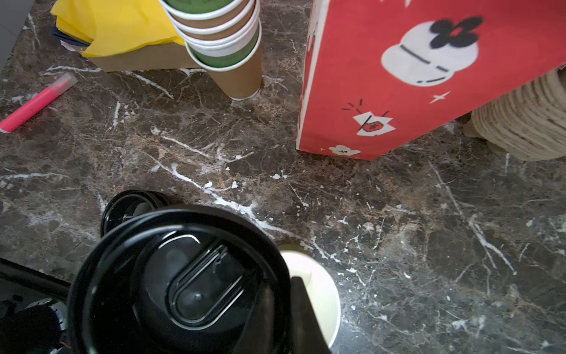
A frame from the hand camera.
Point column 258, row 82 lies at a distance from the black lid located at column 183, row 281 of about 258 mm.
Measured from the camera, point column 358, row 292 is 267 mm away.
Out of the black lid located at column 183, row 281 and point column 258, row 82, the one further from the camera is point column 258, row 82.
Relative to the camera, point column 351, row 269 sits at a depth of 271 mm.
